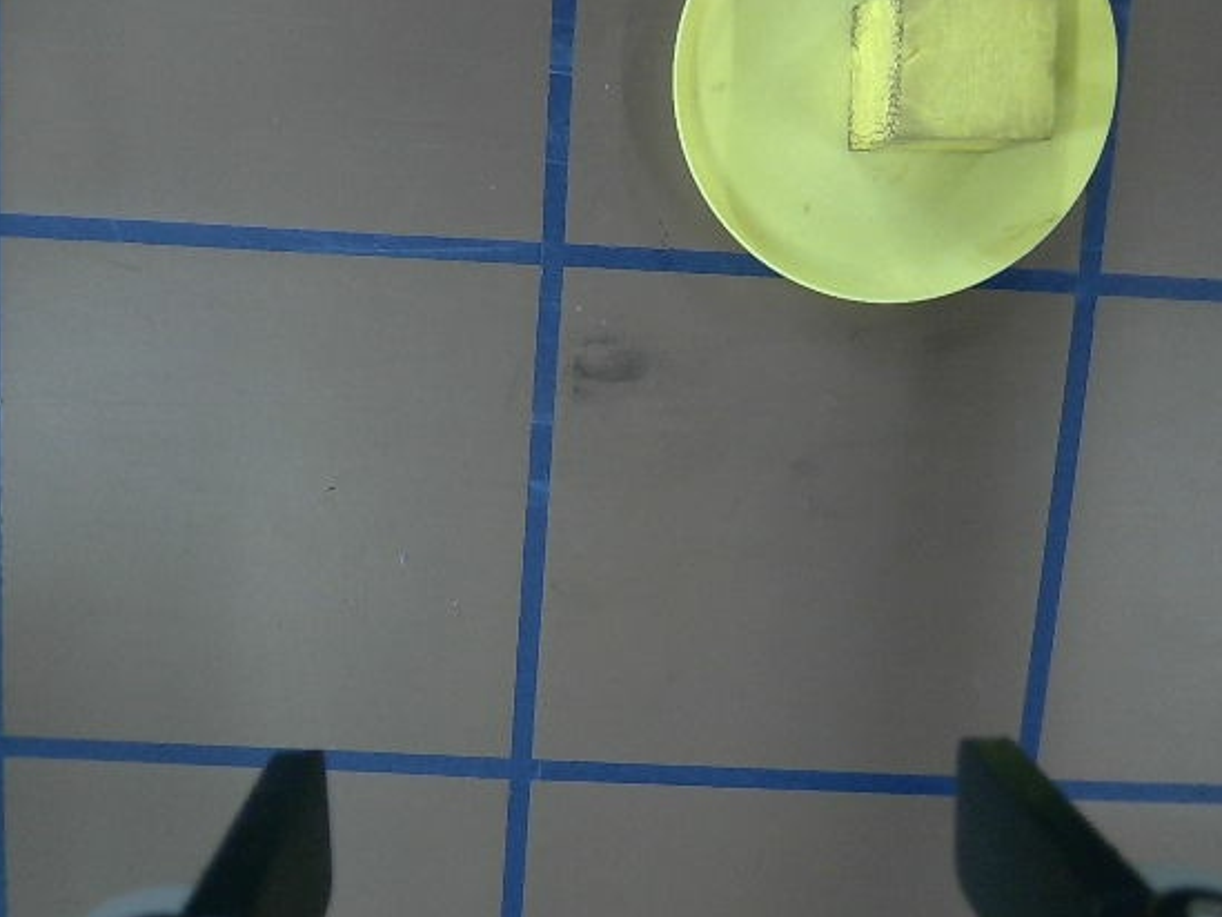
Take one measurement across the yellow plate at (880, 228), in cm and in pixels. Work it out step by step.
True size ≈ 18.3 cm
Edge pixels: (675, 76), (1116, 76)
Apparent size = 1116 - 675 = 441 px
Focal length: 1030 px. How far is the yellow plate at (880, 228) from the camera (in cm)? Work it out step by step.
Distance = focal length × true size / apparent size = 1030 × 18.3 / 441 = 42.7 cm
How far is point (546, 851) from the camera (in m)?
0.488
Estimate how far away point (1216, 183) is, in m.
0.452
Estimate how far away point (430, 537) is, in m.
0.465
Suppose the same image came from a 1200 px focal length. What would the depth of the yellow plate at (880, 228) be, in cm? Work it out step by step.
Distance = focal length × true size / apparent size = 1200 × 18.3 / 441 = 49.8 cm
